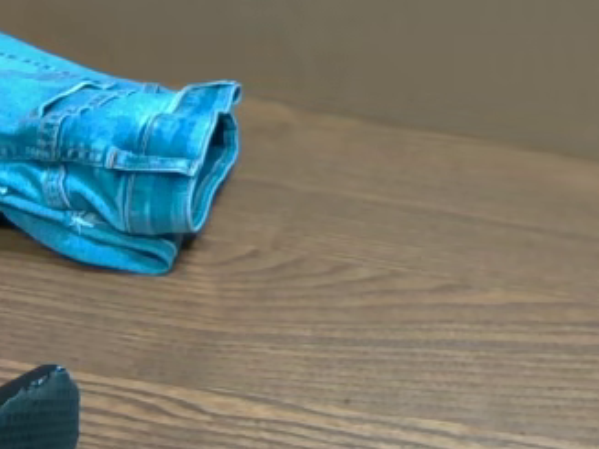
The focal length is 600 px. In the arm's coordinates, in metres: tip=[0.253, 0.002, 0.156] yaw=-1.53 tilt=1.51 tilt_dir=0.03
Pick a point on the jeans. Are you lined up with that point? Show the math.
Jeans: at (6, 132)
Spot straight below the gripper: below the image
Error right in the image ~ -0.197 m
Error up in the image ~ 0.255 m
Image right, in the arm's axes = (cos(yaw), sin(yaw)) = (cos(-1.53), sin(-1.53)) = (0.041, -0.999)
Image up, in the arm's axes = (-sin(yaw), cos(yaw)) = (0.999, 0.041)
Move = error right * image right + error up * image up = -0.197 * (0.041, -0.999) + 0.255 * (0.999, 0.041) = (0.247, 0.207) m
New position = tip + move = (0.253, 0.002) + (0.247, 0.207) = (0.500, 0.209) m
Distance to move = sqrt(0.247**2 + 0.207**2) = 0.322 m
Lined up (within 0.02 m)? 0.322 >= 0.02, so no
